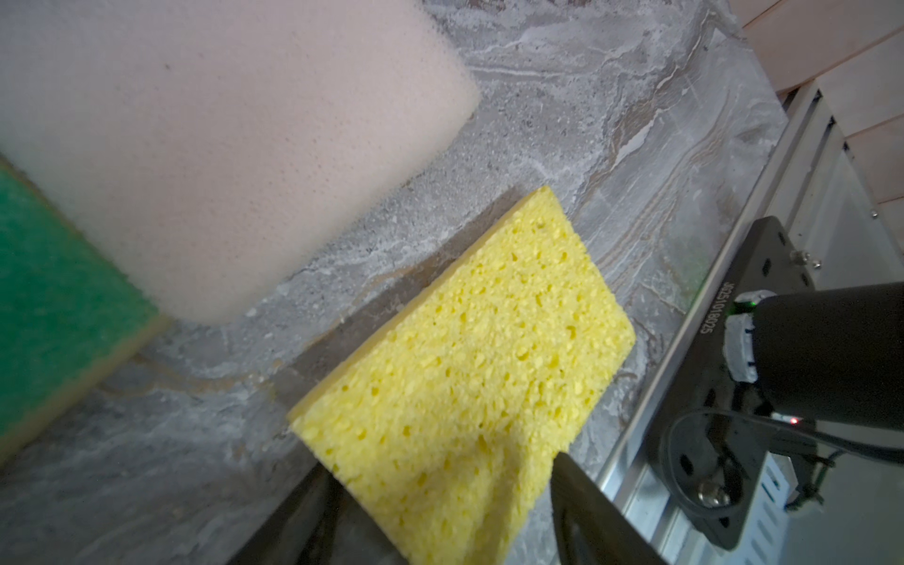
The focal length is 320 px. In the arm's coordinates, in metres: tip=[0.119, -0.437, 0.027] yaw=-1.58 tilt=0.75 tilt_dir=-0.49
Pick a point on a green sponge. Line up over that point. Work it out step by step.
Green sponge: at (76, 318)
Where the gripper would land: (444, 468)
Gap right in the picture: about -0.084 m
Gap up in the picture: about 0.038 m
Picture right, in the arm's axes = (cos(yaw), sin(yaw)) = (cos(-1.58), sin(-1.58)) = (-0.009, -1.000)
Picture up, in the arm's axes = (-sin(yaw), cos(yaw)) = (1.000, -0.009)
Move = gap right * picture right + gap up * picture up = -0.084 * (-0.009, -1.000) + 0.038 * (1.000, -0.009) = (0.039, 0.084) m
New position = tip + move = (0.119, -0.437) + (0.039, 0.084) = (0.158, -0.353) m
Length of the move = sqrt(0.039^2 + 0.084^2) = 0.093 m
Lined up already (within 0.02 m)? 0.093 >= 0.02, so no
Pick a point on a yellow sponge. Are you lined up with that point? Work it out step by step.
Yellow sponge: at (444, 416)
Where the gripper would land: (444, 468)
Gap right in the picture: about -0.001 m
Gap up in the picture: about 0.014 m
Picture right, in the arm's axes = (cos(yaw), sin(yaw)) = (cos(-1.58), sin(-1.58)) = (-0.009, -1.000)
Picture up, in the arm's axes = (-sin(yaw), cos(yaw)) = (1.000, -0.009)
Move = gap right * picture right + gap up * picture up = -0.001 * (-0.009, -1.000) + 0.014 * (1.000, -0.009) = (0.014, 0.001) m
New position = tip + move = (0.119, -0.437) + (0.014, 0.001) = (0.133, -0.436) m
Length of the move = sqrt(0.014^2 + 0.001^2) = 0.014 m
Lined up (within 0.02 m)? 0.014 < 0.02, so yes
